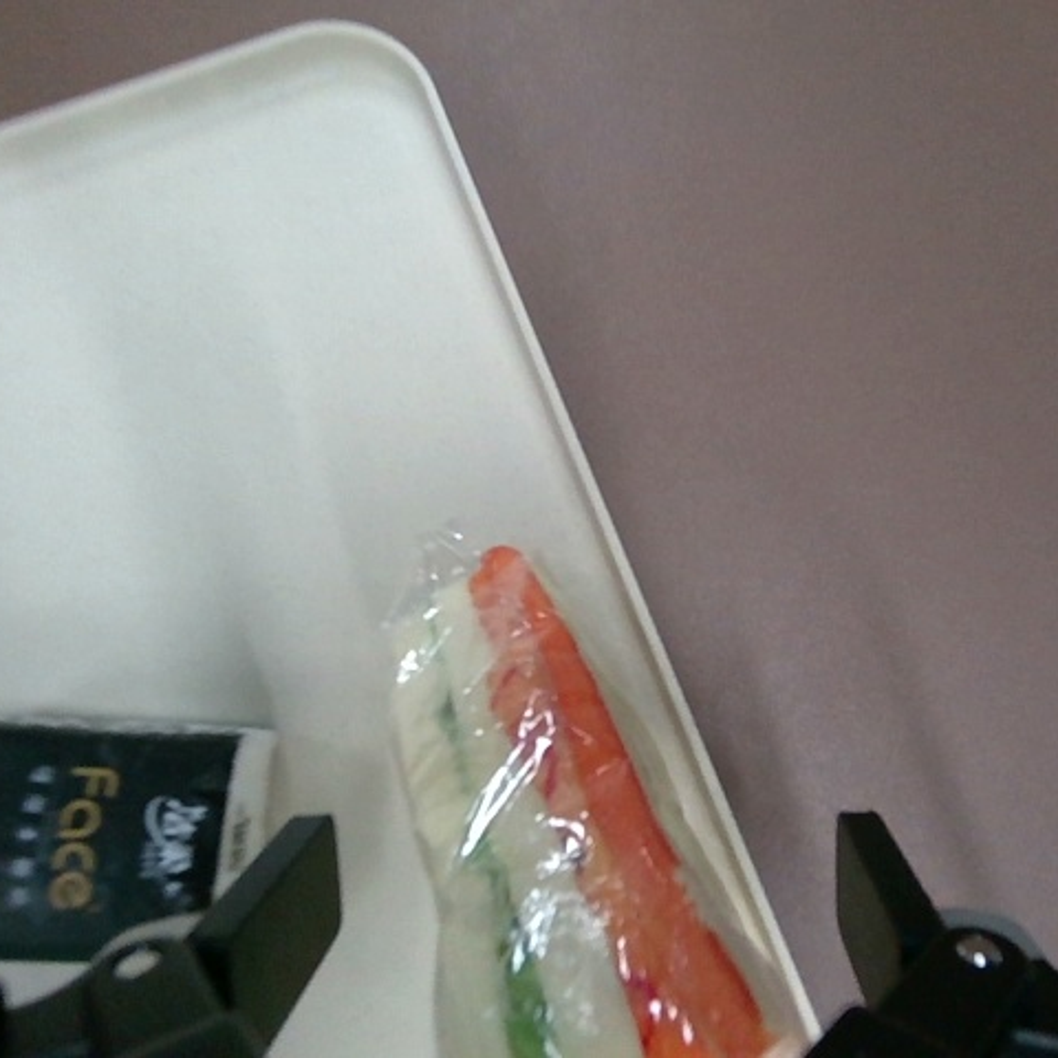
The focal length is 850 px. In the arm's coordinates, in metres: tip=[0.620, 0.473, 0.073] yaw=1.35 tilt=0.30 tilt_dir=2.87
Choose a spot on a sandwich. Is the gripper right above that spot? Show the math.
Sandwich: at (563, 849)
Spot straight below the gripper: (607, 786)
Offset right in the image ≈ -0.010 m
Offset up in the image ≈ -0.015 m
Image right, in the arm's axes = (cos(yaw), sin(yaw)) = (cos(1.35), sin(1.35)) = (0.219, 0.976)
Image up, in the arm's axes = (-sin(yaw), cos(yaw)) = (-0.976, 0.219)
Move = offset right × image right + offset up × image up = -0.010 × (0.219, 0.976) + (-0.015) × (-0.976, 0.219) = (0.012, -0.013) m
Goal = tip + move = (0.620, 0.473) + (0.012, -0.013) = (0.632, 0.460) m
Distance to move = √(0.012² + (-0.013)²) = 0.018 m
Lined up (within 0.02 m)? 0.018 < 0.02, so yes
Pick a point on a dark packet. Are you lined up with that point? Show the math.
Dark packet: at (89, 838)
Spot straight below the gripper: (607, 786)
Offset right in the image ≈ -0.123 m
Offset up in the image ≈ -0.010 m
Image right, in the arm's axes = (cos(yaw), sin(yaw)) = (cos(1.35), sin(1.35)) = (0.219, 0.976)
Image up, in the arm's axes = (-sin(yaw), cos(yaw)) = (-0.976, 0.219)
Move = offset right × image right + offset up × image up = -0.123 × (0.219, 0.976) + (-0.010) × (-0.976, 0.219) = (-0.017, -0.122) m
Goal = tip + move = (0.620, 0.473) + (-0.017, -0.122) = (0.603, 0.351) m
Distance to move = √((-0.017)² + (-0.122)²) = 0.123 m
Lined up (within 0.02 m)? 0.123 ≥ 0.02, so no
